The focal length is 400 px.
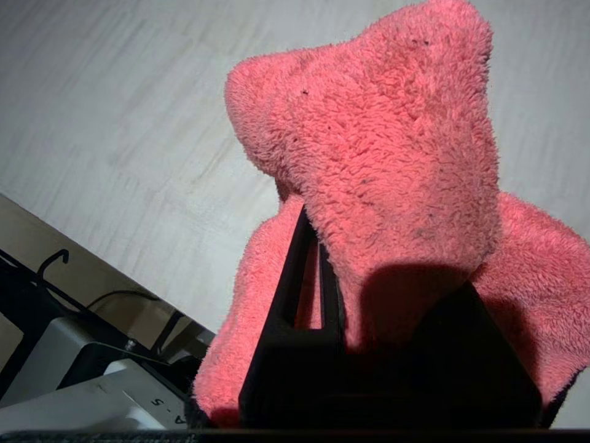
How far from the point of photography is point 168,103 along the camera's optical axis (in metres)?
0.342

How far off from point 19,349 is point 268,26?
0.444 m

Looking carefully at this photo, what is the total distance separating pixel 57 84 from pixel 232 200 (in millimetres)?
208

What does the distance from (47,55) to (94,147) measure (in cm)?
11.6

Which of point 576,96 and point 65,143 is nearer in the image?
point 576,96

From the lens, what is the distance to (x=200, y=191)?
31.9cm

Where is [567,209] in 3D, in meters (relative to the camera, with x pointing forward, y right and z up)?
(0.252, 0.187, 0.008)

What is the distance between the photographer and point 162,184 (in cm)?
32.9

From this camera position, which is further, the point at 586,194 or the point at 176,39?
the point at 176,39

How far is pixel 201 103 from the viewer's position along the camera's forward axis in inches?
13.15

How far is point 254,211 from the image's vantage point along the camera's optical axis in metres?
0.308

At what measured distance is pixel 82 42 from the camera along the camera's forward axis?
0.381 metres

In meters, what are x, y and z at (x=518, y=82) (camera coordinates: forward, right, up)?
(0.279, 0.167, 0.104)

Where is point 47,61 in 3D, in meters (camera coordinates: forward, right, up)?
(0.388, -0.227, 0.147)

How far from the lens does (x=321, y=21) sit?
0.319 m

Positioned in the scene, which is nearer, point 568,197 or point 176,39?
point 568,197

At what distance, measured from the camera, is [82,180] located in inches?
13.72

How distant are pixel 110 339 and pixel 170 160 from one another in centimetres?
24.7

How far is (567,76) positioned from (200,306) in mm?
321

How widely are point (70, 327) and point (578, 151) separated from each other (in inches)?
20.24

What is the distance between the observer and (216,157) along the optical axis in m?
0.321
